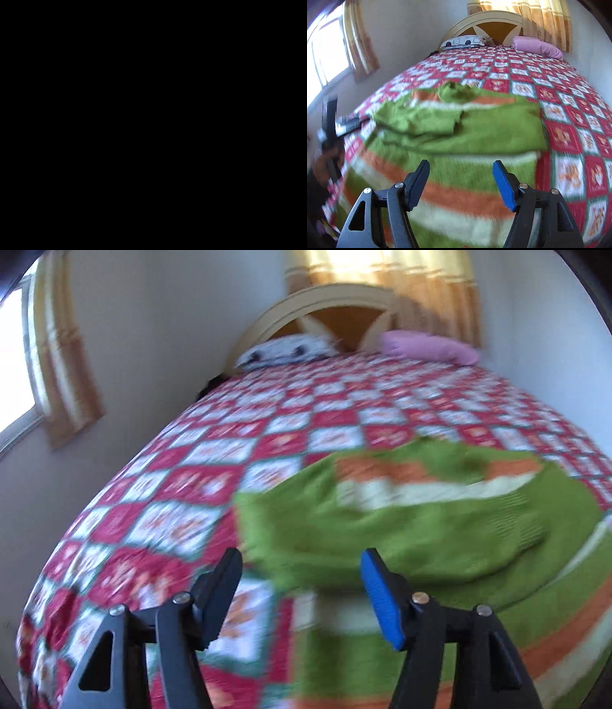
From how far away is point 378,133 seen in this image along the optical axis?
0.276m

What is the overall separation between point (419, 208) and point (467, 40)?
1485 mm

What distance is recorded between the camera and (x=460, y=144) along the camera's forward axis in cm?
19.7

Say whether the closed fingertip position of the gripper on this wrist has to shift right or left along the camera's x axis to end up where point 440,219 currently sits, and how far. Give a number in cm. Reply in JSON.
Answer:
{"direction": "left", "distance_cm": 2.8}

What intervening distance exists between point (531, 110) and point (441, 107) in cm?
22.6

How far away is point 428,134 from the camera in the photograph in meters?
0.232

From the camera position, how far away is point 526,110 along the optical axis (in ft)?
0.738

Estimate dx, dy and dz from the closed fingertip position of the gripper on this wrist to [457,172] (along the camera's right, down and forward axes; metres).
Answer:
(-0.005, 0.025, 0.040)

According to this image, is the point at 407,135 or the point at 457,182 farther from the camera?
the point at 407,135

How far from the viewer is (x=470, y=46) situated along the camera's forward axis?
1.071 metres

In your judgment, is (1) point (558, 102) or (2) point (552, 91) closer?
(1) point (558, 102)

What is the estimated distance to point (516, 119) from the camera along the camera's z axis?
0.212 metres

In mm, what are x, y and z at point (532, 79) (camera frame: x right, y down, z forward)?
(287, -204, 369)

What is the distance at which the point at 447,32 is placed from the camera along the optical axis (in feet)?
4.244

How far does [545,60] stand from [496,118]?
2.941ft

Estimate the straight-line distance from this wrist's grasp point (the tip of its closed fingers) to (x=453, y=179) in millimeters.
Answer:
49

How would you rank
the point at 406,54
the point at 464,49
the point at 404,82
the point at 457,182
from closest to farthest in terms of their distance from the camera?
1. the point at 457,182
2. the point at 404,82
3. the point at 464,49
4. the point at 406,54

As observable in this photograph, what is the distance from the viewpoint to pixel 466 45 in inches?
42.92

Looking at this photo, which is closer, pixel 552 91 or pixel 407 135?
pixel 407 135

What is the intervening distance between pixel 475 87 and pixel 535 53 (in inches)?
38.70

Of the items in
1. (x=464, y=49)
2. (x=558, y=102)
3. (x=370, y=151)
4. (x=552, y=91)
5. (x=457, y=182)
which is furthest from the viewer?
(x=464, y=49)

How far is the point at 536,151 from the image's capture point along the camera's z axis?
150mm

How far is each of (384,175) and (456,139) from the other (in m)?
0.164

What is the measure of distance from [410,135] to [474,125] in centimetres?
13.8

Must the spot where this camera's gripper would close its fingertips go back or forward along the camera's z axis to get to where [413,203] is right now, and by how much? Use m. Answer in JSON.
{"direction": "back", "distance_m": 0.066}

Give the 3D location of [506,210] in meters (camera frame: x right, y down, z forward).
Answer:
(0.057, 0.097, 0.112)

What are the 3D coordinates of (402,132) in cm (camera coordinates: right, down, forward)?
(-13.4, 0.2, 24.7)
